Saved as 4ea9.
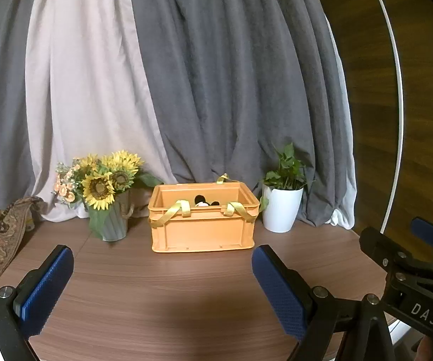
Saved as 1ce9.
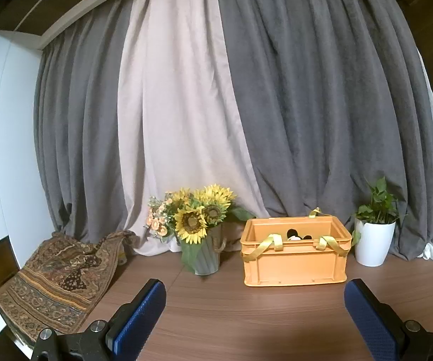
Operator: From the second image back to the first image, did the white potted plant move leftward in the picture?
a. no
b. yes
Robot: b
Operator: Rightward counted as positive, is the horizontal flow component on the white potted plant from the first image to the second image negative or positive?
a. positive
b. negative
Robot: a
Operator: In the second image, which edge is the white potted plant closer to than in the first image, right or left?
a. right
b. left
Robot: a
